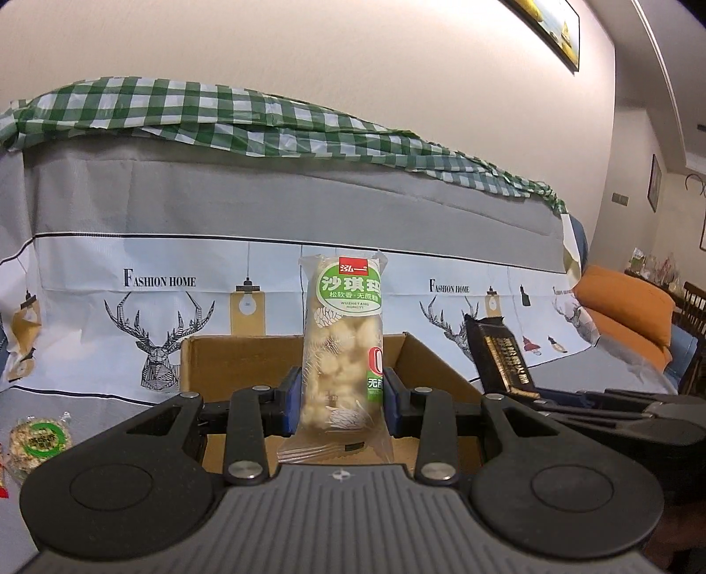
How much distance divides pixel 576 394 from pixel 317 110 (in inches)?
25.08

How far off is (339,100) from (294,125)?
8.88 inches

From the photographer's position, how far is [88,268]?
1.330 ft

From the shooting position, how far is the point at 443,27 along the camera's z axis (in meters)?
0.73

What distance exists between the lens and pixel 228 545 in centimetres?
3.9

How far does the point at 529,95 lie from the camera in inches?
38.09

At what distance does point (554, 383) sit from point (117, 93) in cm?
106.8

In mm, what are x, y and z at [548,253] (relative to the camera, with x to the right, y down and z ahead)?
(737, -154, 1011)

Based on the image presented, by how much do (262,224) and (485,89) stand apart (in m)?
0.89

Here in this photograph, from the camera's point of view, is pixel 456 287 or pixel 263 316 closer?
pixel 263 316

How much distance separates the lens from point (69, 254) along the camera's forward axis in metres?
0.38

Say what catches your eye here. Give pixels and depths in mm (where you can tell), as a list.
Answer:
- round rice cake pack (39, 441)
- open cardboard box (436, 366): 378 mm
- orange cushion (626, 309): 891 mm

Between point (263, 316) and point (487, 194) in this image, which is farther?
point (487, 194)

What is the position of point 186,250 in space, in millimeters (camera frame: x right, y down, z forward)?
(-261, -77, 498)

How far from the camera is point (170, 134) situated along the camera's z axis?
1.399ft

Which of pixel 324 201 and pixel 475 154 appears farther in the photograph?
pixel 475 154

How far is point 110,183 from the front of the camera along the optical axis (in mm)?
412

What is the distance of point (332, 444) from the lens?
133mm
